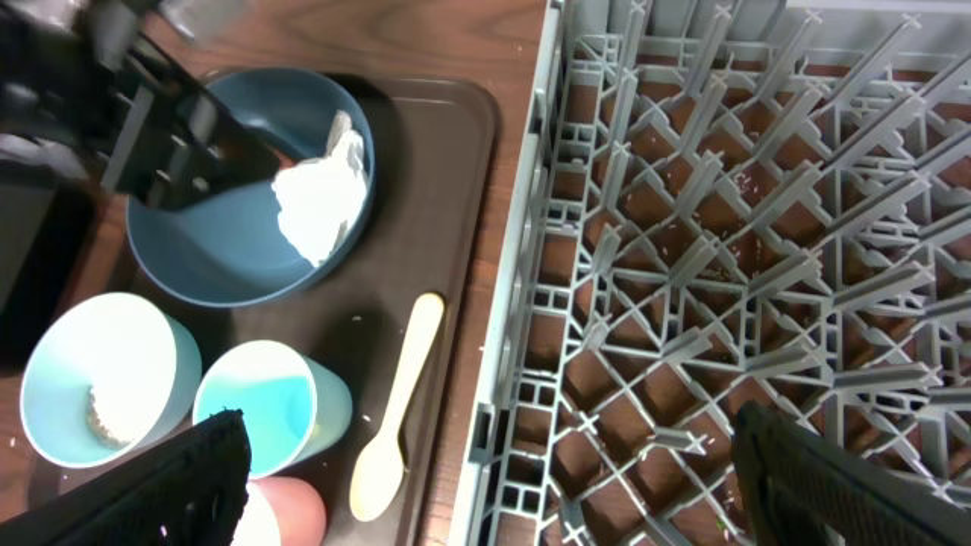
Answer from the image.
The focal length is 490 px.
Which vertical way does the arm shift, in its camera's picture, to aim straight at the yellow spoon?
Needs to go down.
Give me the side offset to the brown tray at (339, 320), measured from the fingertips.
For the brown tray: 111mm to the left.
The dishwasher rack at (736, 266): nearer than 200mm to the end effector's fingertips? Answer yes or no.
No.
Tell me the sideways offset of the yellow spoon relative to the end effector.
It's 70mm to the left.
Ignoring left-right and up-down, how far ahead of the fingers along the approach axis is the yellow spoon?
Still 178mm.
Along the approach direction, how far must the gripper still advance to reach the brown tray?
256mm forward.
